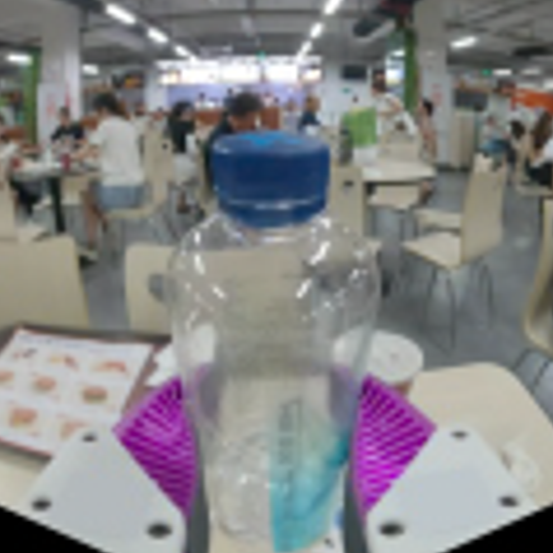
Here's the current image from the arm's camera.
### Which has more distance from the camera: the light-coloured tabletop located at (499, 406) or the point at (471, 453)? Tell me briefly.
The light-coloured tabletop located at (499, 406), I'd say.

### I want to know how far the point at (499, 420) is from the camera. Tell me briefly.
It's 19.0 inches away.

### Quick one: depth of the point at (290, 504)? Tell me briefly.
Around 4.4 inches.

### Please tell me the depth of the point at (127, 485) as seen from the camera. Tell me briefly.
Maybe 3.0 inches.

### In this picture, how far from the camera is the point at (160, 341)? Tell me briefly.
Roughly 26.5 inches from the viewpoint.

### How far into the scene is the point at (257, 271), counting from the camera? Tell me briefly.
Somewhere near 3.2 inches.

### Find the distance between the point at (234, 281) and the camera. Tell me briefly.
It's 3.2 inches away.

